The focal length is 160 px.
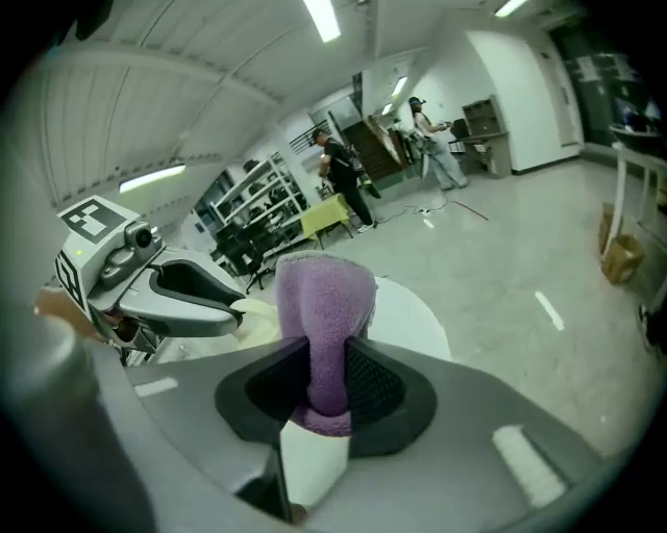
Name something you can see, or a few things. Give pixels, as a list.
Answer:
- folded purple cloth (324, 313)

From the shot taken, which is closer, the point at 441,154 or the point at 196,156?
the point at 441,154

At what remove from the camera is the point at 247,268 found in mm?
2465

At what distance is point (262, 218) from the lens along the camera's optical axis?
11.108 feet

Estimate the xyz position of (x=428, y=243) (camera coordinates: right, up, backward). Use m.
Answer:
(1.050, 0.210, -1.477)

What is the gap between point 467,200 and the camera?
66.01 inches

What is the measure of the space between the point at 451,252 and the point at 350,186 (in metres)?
1.723

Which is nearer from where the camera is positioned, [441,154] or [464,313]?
[464,313]

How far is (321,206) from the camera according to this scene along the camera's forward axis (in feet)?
7.459

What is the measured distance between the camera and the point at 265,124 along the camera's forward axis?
2.648m

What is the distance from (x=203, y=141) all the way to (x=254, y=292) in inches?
125.83

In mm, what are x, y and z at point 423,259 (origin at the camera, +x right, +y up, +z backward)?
(889, 32, -1338)

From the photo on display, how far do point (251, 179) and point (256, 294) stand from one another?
2559mm

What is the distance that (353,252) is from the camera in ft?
7.006

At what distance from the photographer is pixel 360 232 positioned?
2569 millimetres

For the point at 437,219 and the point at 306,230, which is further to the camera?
the point at 306,230

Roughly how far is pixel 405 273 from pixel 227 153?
4.604 metres

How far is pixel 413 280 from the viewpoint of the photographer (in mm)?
1222
